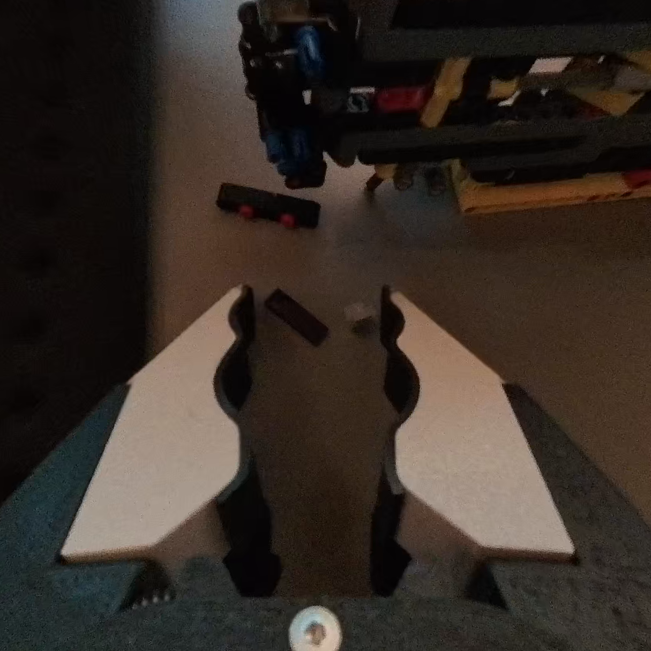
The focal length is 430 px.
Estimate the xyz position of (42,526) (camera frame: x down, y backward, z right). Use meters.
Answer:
(0.031, -0.064, -0.043)

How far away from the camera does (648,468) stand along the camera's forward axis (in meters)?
0.158

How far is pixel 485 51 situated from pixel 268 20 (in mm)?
54

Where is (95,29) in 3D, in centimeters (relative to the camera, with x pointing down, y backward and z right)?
(-11.0, -16.3, -8.5)

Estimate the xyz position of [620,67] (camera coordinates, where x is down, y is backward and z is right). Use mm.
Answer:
(-74, -128, 85)

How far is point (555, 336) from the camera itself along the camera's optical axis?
0.170m

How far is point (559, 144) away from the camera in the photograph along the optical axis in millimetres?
156

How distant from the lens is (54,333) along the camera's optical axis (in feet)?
0.414

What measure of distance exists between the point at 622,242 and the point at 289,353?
153 mm

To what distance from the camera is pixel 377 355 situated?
15.9cm

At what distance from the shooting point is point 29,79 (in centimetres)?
15.1

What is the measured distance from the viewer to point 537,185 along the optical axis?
18.1 cm

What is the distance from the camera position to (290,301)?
15.8 centimetres

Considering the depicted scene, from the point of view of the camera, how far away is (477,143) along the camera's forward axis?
14.4 centimetres
